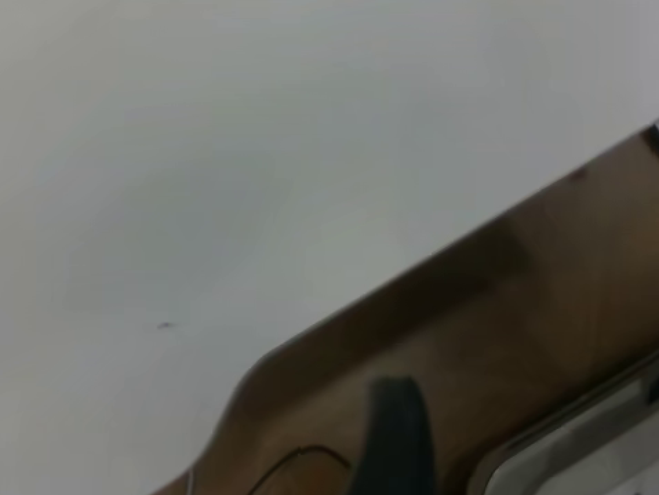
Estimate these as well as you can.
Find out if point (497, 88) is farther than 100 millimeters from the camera yes
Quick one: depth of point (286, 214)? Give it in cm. 25.7 centimeters
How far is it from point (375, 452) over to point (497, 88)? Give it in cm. 19.3 centimeters
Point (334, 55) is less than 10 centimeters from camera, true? no
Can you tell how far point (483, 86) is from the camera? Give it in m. 0.273 meters
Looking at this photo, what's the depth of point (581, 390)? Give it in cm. 50.6 centimeters
